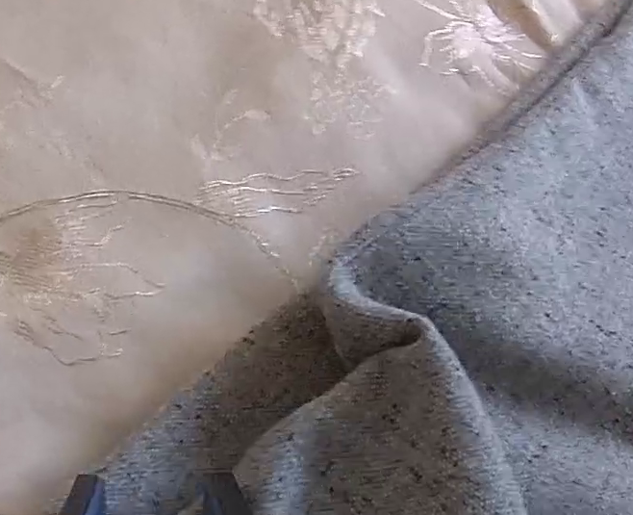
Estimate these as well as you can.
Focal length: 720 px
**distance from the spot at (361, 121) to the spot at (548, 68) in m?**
0.098 meters

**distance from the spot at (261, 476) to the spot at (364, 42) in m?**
0.184 meters

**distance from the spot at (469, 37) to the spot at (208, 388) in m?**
0.193 meters

